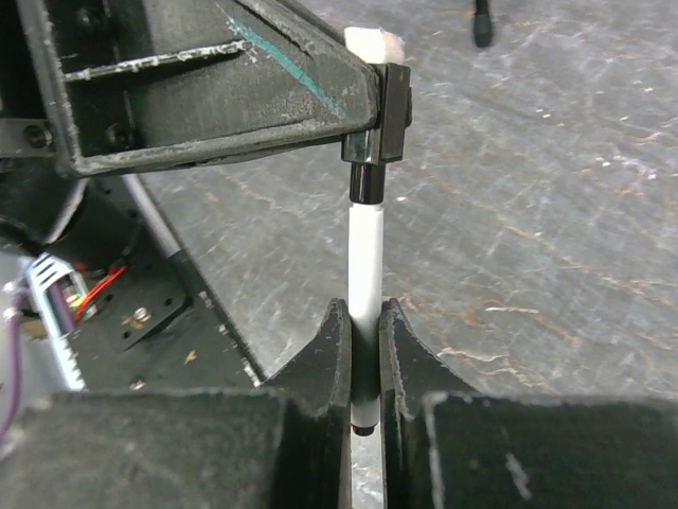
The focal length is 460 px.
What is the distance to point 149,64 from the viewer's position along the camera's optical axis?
116mm

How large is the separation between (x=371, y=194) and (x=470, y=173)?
0.254 m

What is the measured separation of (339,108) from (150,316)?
1.020 feet

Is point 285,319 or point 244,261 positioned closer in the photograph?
point 285,319

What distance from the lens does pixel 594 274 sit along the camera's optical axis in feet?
0.948

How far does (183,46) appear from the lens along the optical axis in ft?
0.384

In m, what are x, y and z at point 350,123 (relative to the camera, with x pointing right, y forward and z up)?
(0.003, 0.102, 0.029)

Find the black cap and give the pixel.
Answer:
(385, 106)

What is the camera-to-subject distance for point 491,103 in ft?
1.197

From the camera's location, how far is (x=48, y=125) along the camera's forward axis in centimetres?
12.7

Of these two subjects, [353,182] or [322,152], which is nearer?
[353,182]

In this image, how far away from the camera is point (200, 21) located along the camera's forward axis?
11.3cm

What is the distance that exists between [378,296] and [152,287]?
0.299 m

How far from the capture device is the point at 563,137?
1.097 feet

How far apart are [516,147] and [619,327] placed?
150 mm

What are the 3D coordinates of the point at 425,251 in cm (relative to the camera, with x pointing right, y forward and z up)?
(6.4, 33.0, 0.2)

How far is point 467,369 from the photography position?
11.41 inches
